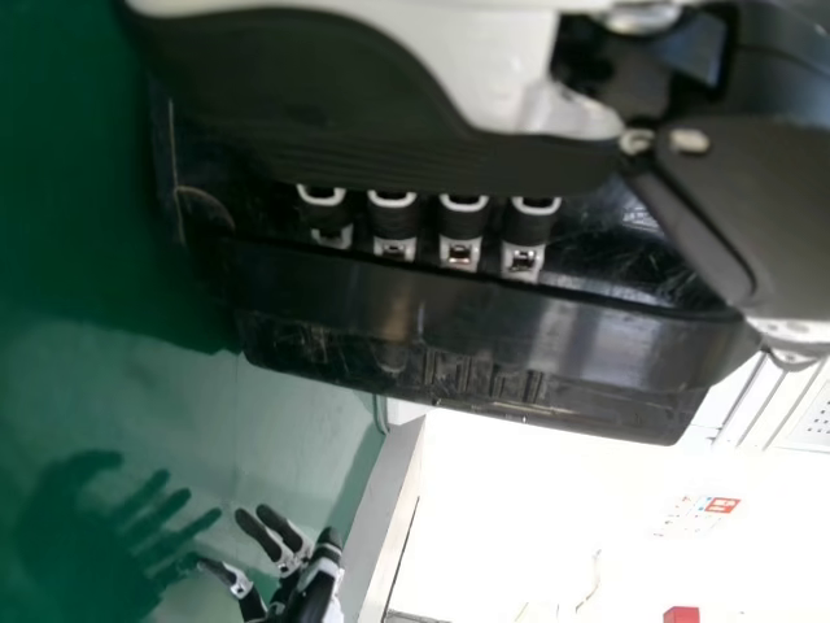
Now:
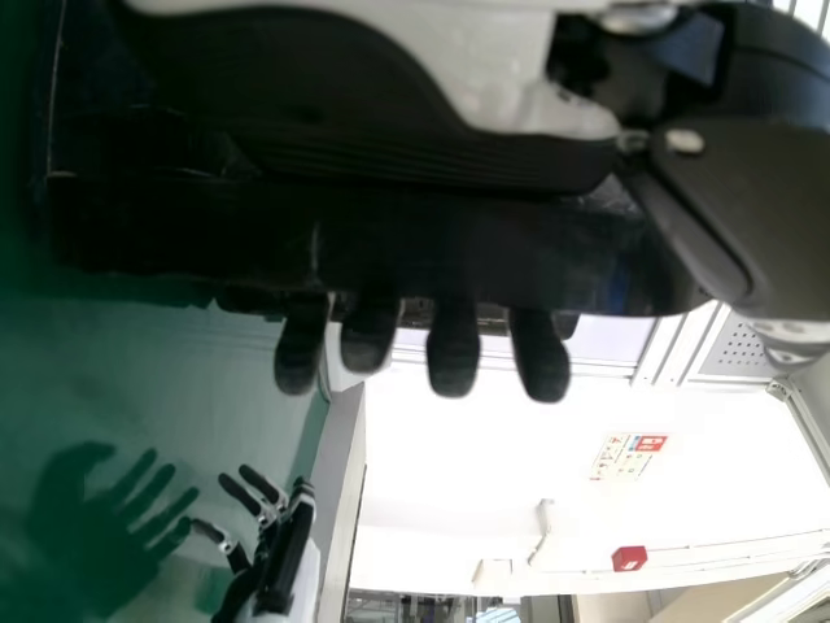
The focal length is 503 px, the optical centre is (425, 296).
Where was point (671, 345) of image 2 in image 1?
[760, 411]
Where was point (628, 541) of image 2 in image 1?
[682, 601]
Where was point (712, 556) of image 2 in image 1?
out of view
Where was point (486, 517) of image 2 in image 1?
[538, 560]
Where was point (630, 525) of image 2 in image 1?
[687, 583]
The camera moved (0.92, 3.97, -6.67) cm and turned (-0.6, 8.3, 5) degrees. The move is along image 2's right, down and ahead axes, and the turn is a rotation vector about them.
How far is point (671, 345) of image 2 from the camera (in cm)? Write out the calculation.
Match in image 1: (760, 411)
Lens distortion: too large to triangulate
Depth by eye ~ 75.8 cm
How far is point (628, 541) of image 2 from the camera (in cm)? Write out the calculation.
Match in image 1: (682, 601)
Lens distortion: too large to triangulate
Depth by eye ~ 108.6 cm
